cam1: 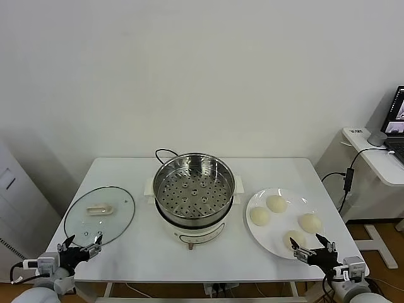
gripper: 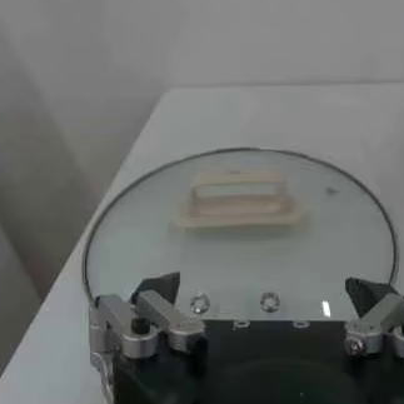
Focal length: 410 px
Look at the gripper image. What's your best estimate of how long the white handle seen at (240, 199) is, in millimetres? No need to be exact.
93
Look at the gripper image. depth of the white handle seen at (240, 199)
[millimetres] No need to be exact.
362
